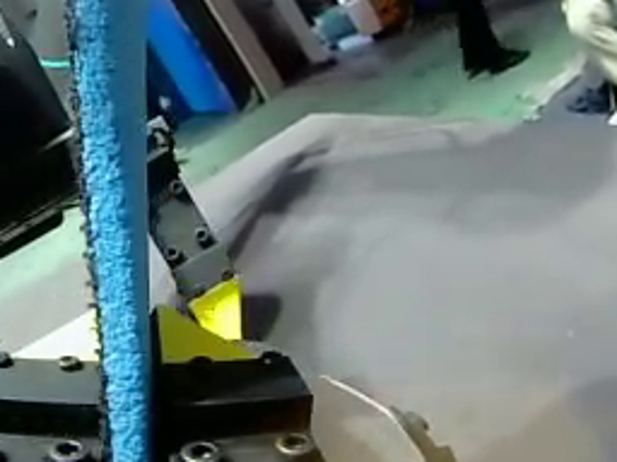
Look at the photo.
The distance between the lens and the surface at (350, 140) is 0.64 m.
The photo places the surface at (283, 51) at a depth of 5.89 m.
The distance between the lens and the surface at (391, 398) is 0.24 m.
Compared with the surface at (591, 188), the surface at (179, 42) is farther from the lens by 5.30 m.
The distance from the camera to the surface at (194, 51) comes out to 5.63 m.
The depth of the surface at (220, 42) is 5.64 m.
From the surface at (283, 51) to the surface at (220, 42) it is 0.78 m.
